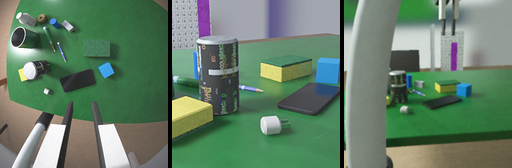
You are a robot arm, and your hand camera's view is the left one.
As far as I can tell, the block at <106, 70> is 328mm from the camera.
Seen from the camera, pixel <20, 90> lies at a depth of 416mm.
The camera sees the sponge at <96, 47> at a depth of 309mm.
